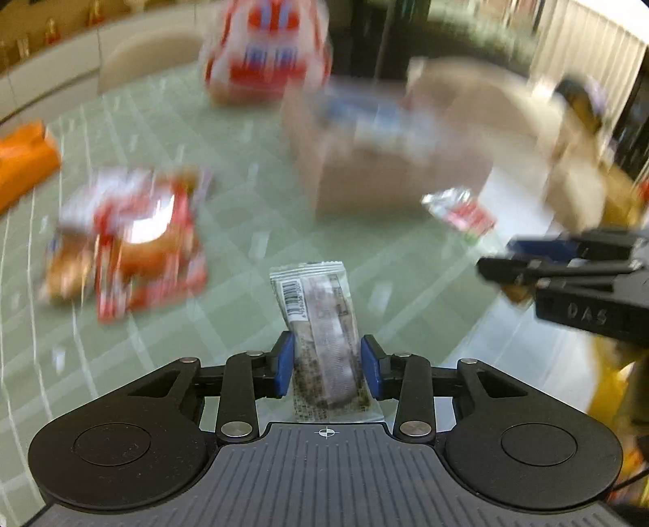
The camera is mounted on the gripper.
| measured depth of the grey snack bar at x=321, y=337 | 144mm |
| depth offset the spot at x=209, y=71 relative to the spot at x=220, y=371 | 279mm |
| distance between the spot at x=511, y=77 and the grey snack bar at x=321, y=337 | 2032mm |
| deeper of the spot at x=135, y=208 and the spot at x=511, y=77 | The spot at x=511, y=77 |
